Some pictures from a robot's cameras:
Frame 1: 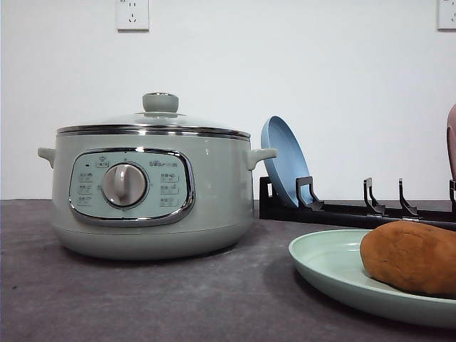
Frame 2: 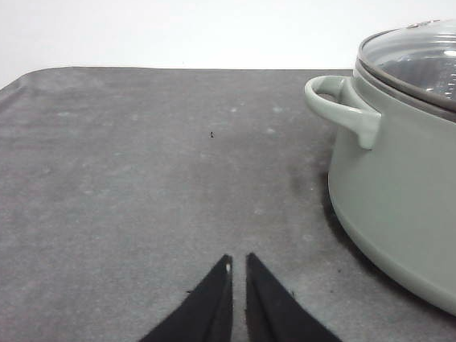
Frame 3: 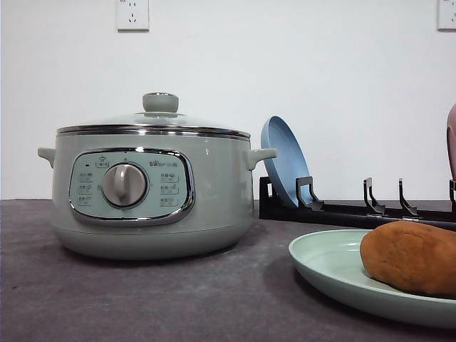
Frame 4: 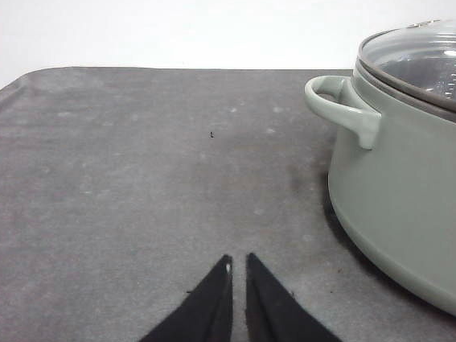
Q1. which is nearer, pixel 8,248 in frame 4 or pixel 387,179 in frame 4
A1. pixel 387,179 in frame 4

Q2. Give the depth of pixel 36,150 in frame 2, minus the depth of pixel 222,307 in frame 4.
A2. 356 millimetres

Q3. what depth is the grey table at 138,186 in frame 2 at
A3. 373 millimetres

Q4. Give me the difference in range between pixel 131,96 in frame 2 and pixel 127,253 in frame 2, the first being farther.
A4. 299 millimetres

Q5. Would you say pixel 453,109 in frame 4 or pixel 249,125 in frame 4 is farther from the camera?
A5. pixel 249,125 in frame 4

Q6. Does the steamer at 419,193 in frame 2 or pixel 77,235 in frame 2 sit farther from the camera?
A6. pixel 77,235 in frame 2

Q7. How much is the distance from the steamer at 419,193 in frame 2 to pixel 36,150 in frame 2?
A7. 408 millimetres

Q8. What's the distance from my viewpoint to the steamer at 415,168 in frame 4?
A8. 199 millimetres

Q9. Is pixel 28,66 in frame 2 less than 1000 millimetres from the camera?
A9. yes

